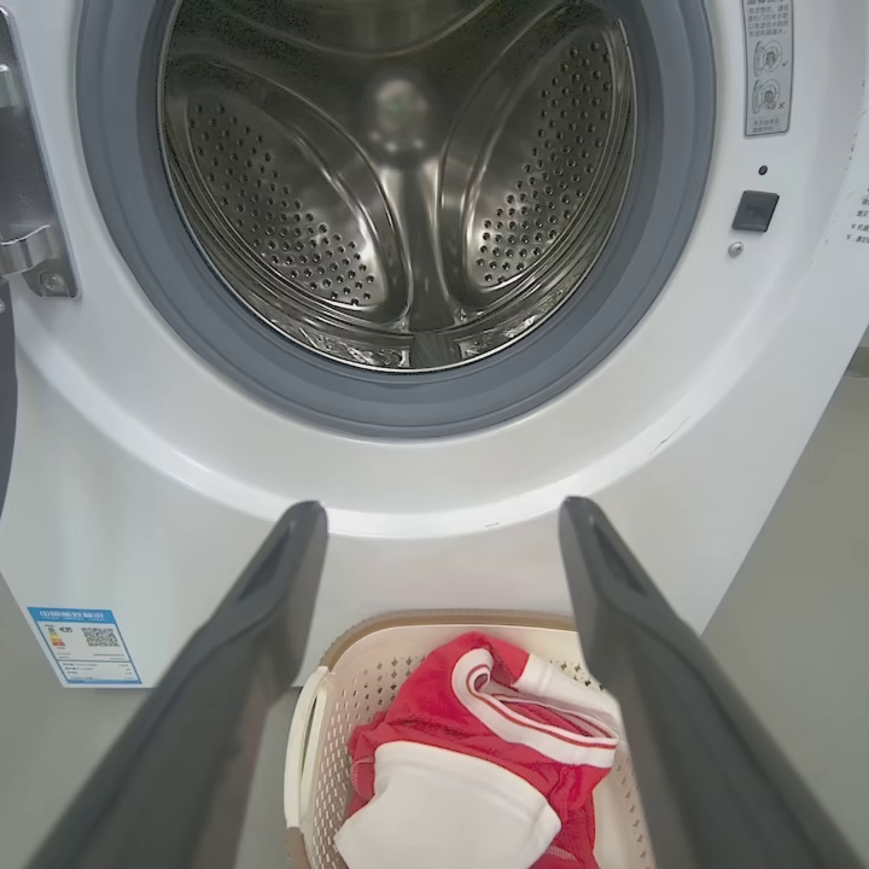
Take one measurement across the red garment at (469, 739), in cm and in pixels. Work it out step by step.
Real size ≈ 17.6 cm
Edge pixels: (379, 714), (603, 778)
Size in the image = √((603 − 379)² + (778 − 714)²) = 233 px
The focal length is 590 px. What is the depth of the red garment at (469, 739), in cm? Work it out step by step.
Distance = focal length × real size ÷ size in the image = 590 × 17.6 ÷ 233 = 44.6 cm
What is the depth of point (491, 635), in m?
0.488
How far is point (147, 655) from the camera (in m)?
0.511
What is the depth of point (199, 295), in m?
0.349
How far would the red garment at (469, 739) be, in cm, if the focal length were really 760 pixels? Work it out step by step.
Distance = focal length × real size ÷ size in the image = 760 × 17.6 ÷ 233 = 57.4 cm
